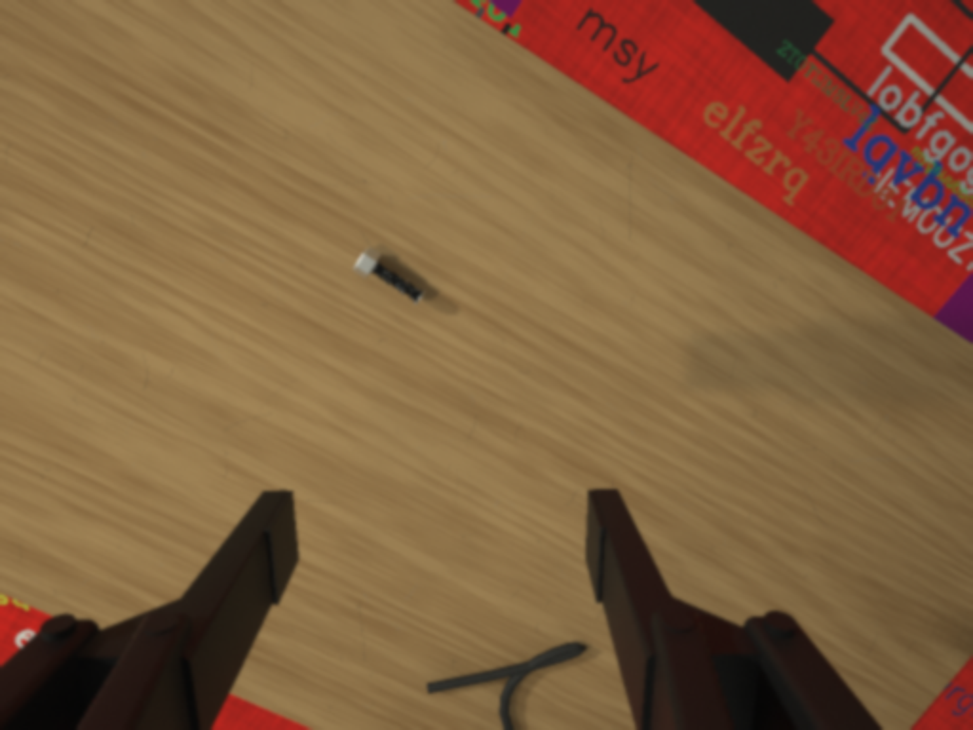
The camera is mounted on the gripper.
To get my fingers lined up with the surface at (171, 352), which way and how far do I move sideways?
[A] 109 millimetres right
[B] 109 millimetres left
-> B
Report the depth value at the bolt near (384, 274).
[A] 414 millimetres
[B] 254 millimetres
[C] 156 millimetres
[D] 675 millimetres
-> B
What move in the gripper's own frame would carry the fingertips to the surface at (947, 101)?
[A] 180 millimetres right / 96 millimetres up / 138 millimetres forward
[B] 180 millimetres right / 96 millimetres down / 138 millimetres forward
[C] 180 millimetres left / 96 millimetres down / 138 millimetres forward
[D] 180 millimetres left / 96 millimetres up / 138 millimetres forward
-> A
